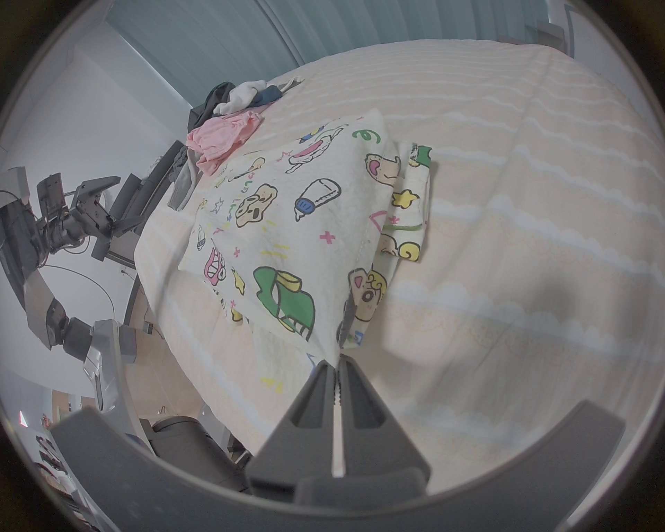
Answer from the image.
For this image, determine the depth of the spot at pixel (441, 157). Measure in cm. Depth: 14.8 cm.
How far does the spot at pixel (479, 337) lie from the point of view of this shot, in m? Approximately 0.089 m.
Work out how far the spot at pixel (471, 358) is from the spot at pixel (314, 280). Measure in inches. roughly 4.3 in
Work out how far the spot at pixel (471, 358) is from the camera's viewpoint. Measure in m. The depth is 0.087 m.
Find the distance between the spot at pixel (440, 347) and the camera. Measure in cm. Close to 9.8 cm.
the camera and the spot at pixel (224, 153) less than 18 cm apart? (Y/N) N.
